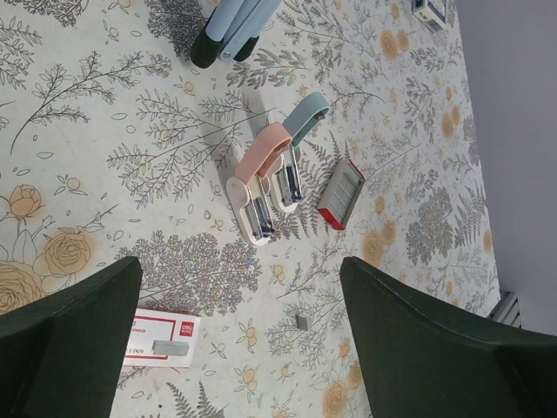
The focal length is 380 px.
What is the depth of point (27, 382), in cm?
7.1
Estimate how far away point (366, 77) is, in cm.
44.8
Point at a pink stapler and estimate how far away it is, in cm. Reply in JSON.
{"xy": [247, 186], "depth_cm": 29.3}
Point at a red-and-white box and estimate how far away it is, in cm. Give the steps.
Position in the image: (157, 326)
Endpoints: (158, 366), (166, 312)
Span in pixels = √((166 - 158)² + (366 - 312)²) = 55 px
Physical span ≈ 3.6 cm
Depth = focal length · physical span / span in pixels = 380 · 3.6 / 55 = 24.9 cm
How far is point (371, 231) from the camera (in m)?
0.442
